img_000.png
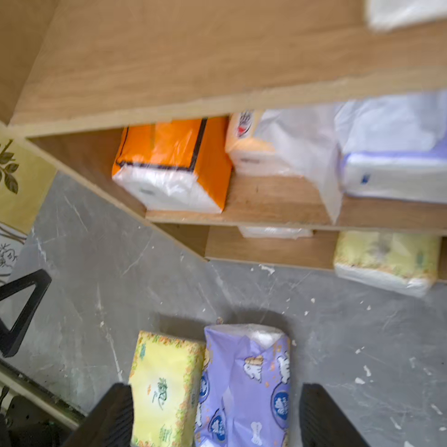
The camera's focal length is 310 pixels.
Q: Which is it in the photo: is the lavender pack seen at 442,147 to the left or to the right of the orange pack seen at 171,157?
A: right
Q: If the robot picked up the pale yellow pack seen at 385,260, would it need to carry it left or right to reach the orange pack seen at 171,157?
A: left
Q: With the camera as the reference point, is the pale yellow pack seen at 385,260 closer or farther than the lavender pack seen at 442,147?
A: farther
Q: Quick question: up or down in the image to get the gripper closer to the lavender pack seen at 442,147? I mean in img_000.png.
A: up
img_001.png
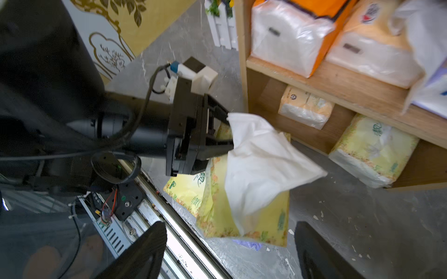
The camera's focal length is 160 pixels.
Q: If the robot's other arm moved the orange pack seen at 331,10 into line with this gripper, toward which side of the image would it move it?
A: left
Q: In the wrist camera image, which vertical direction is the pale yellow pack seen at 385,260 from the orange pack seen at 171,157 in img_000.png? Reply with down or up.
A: down
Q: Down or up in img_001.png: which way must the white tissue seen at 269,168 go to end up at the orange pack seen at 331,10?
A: up
